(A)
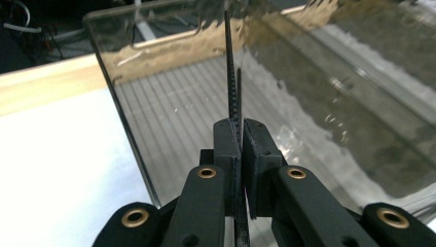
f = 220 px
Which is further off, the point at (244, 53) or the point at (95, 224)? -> The point at (244, 53).
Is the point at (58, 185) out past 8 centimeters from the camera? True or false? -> True.
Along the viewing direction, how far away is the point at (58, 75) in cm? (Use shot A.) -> 25.7 centimeters.
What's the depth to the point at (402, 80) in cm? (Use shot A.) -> 29.5 centimeters.
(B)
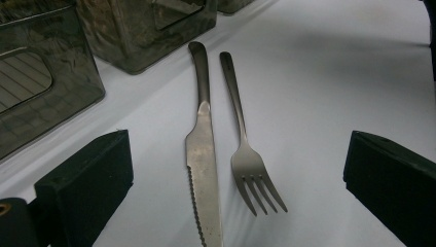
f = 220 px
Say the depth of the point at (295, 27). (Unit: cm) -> 31.9 centimeters.
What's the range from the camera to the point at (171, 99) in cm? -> 20.1 centimeters.
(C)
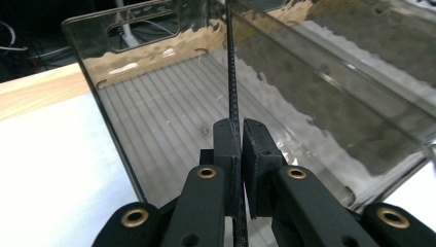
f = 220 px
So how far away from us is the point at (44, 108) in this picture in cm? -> 23.8 centimeters.
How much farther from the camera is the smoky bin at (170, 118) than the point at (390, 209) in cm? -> 17.9 centimeters.
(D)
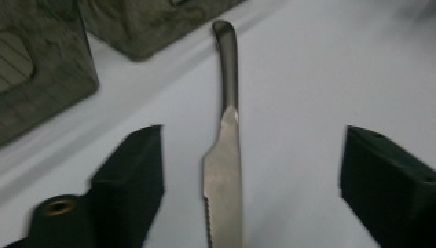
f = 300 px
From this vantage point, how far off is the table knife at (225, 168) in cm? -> 16.7 centimeters.
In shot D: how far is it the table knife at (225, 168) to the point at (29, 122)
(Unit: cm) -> 11.3 centimeters.
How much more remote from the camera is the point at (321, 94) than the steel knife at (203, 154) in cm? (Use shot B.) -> 5.8 centimeters.
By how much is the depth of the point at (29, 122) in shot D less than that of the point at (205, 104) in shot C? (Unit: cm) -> 7.8 centimeters.
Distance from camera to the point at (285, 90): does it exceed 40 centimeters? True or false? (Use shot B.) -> False.
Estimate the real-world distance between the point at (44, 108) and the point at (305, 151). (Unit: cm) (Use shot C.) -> 27.6 centimeters.
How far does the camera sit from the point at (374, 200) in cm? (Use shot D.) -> 7.9 centimeters.
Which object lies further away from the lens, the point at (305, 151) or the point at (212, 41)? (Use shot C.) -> The point at (212, 41).
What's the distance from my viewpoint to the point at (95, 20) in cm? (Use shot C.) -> 22.3 centimeters.
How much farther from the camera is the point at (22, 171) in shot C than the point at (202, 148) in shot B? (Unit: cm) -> 2.7 centimeters.
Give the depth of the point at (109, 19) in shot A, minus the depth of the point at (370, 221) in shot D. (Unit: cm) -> 13.7 centimeters.
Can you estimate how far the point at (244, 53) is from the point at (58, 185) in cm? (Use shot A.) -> 22.7 centimeters.
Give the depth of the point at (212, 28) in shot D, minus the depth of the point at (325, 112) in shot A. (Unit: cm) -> 6.2 centimeters.
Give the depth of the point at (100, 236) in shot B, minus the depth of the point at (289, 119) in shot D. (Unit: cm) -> -7.3 centimeters.
